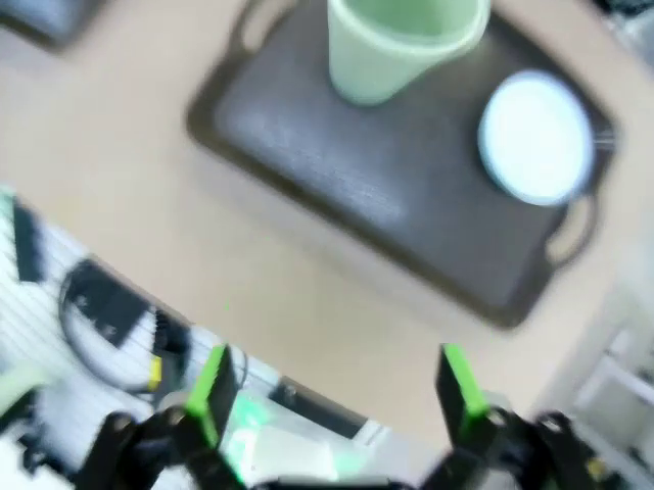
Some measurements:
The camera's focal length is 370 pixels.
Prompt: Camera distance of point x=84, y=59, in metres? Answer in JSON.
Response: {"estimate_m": 0.297}

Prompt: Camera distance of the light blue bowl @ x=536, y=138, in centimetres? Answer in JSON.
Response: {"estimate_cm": 28.8}

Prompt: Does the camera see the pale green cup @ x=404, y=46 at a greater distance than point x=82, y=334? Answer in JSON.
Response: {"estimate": false}

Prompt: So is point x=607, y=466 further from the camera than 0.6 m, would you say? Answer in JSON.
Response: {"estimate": true}

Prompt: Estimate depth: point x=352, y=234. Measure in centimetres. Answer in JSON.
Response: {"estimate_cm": 32.6}

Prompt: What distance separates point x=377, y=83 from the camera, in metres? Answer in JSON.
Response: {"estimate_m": 0.244}

